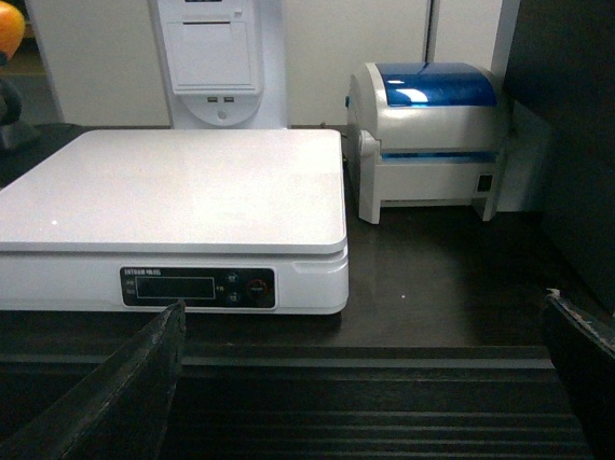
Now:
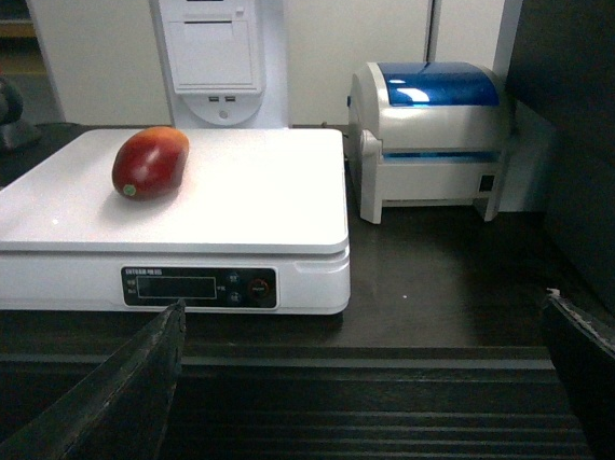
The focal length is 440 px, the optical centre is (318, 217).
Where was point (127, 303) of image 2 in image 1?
[126, 303]
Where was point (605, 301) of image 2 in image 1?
[603, 300]
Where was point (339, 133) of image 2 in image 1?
[337, 133]
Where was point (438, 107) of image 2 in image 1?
[436, 107]
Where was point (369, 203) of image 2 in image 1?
[367, 203]
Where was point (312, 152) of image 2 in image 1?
[311, 152]
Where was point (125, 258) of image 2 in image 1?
[124, 258]
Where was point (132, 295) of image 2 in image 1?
[131, 296]
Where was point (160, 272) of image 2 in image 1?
[158, 272]
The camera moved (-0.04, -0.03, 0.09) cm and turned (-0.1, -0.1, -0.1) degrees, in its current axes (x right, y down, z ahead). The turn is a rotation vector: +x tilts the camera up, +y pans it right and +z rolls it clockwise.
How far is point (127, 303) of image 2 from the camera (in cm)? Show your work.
Same point in image 1: (126, 303)
Lens distortion: small
With the camera's turn undone = (126, 303) rotated by (0.1, 0.1, 0.1) degrees = (127, 302)
Parallax in y = 302 - 303 = -1 px, too small to triangulate
Depth by eye ~ 37.2 cm
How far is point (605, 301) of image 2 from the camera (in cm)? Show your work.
Same point in image 1: (603, 300)
Lens distortion: small
With the camera's turn undone = (603, 300) rotated by (0.1, 0.1, 0.1) degrees = (604, 300)
Parallax in x = 604 - 605 = -1 px, too small to triangulate
Depth by eye ~ 40.7 cm
